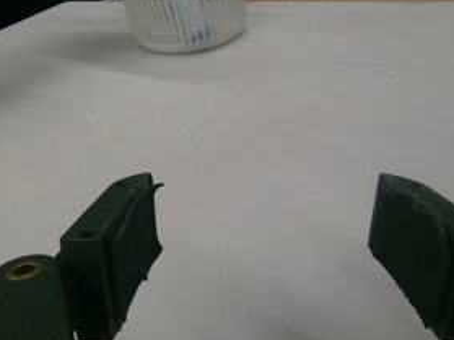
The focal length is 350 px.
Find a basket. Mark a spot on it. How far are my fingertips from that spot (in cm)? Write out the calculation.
Where the fingertips would meet: at (263, 215), depth ≈ 11.2 cm
Basket: at (184, 21), depth ≈ 32.6 cm
Forward = object depth - fingertip depth = 32.6 - 11.2 = 21.4 cm
Right of the fingertips ≈ -5.5 cm
Down from the fingertips ≈ -16.4 cm
Straight-line distance = √(forward² + right² + down²) = √(21.4² + (-5.5)² + (-16.4)²) = 27.5 cm
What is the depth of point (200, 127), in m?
0.248
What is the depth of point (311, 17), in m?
0.375
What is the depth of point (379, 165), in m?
0.194
